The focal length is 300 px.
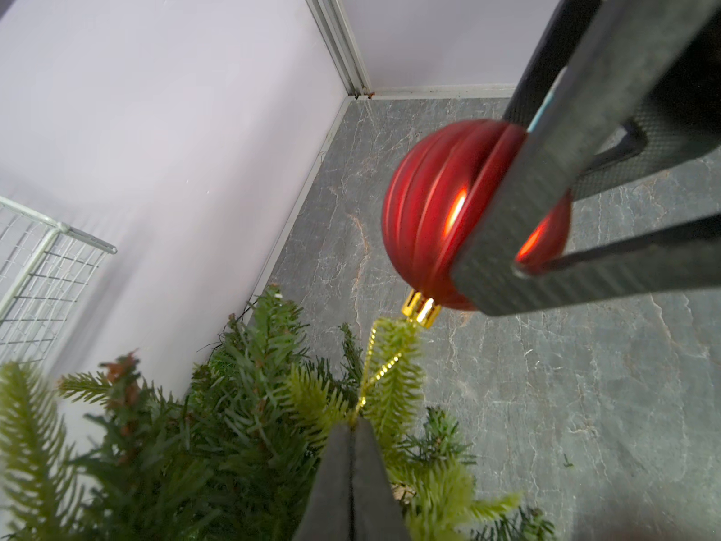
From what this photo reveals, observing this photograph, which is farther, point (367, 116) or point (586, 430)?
point (367, 116)

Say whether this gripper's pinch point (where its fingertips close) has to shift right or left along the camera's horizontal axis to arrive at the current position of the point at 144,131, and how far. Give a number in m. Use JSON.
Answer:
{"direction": "left", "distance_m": 0.236}

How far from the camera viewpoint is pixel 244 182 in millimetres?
452

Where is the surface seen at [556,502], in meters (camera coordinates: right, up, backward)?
(0.174, -0.194, -0.283)

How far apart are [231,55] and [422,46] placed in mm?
289

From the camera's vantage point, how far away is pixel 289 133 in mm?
506

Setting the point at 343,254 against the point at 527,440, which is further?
the point at 343,254

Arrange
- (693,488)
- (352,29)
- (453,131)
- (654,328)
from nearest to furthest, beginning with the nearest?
(453,131)
(693,488)
(654,328)
(352,29)

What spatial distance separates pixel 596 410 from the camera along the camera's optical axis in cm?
29.6

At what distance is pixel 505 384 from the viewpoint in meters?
0.328

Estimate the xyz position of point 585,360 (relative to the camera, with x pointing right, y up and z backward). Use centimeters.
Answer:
(22.0, -8.3, -31.1)

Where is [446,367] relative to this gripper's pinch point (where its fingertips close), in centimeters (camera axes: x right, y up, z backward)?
(10.2, -5.4, -25.8)

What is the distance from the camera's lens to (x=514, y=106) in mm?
99

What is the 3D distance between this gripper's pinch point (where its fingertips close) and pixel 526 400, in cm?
28.9

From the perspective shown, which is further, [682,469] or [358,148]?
[358,148]

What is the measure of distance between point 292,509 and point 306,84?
552mm

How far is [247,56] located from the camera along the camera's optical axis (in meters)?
0.407

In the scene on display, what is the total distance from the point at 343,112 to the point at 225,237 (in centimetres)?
31.7

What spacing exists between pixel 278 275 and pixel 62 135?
0.956ft

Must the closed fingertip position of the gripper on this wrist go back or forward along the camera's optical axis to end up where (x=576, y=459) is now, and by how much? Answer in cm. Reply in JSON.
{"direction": "forward", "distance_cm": 19.3}

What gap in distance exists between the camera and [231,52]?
1.271ft

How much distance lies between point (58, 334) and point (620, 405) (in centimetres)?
56.6

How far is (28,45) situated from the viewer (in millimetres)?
237

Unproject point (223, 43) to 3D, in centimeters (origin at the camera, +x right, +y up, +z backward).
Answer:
(-17.6, 27.2, -37.4)

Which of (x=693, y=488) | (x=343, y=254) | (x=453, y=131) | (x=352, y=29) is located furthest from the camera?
(x=352, y=29)

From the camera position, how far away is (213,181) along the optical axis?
40.9 cm

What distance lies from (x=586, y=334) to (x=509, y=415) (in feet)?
0.357
